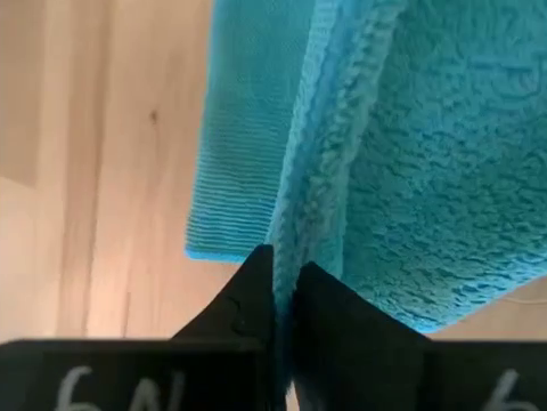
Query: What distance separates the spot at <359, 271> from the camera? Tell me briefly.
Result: The depth is 5.0in.
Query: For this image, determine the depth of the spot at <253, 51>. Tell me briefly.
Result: Somewhere near 5.2in.
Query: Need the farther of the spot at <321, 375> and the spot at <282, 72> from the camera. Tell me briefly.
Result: Looks like the spot at <282, 72>.
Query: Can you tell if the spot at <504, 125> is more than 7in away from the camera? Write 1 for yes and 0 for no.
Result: 0
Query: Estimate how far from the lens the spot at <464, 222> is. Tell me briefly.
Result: I'd estimate 4.7in.
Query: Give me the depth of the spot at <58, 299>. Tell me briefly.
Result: It's 8.1in away.
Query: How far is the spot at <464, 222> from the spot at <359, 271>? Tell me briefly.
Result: That's roughly 1.4in.
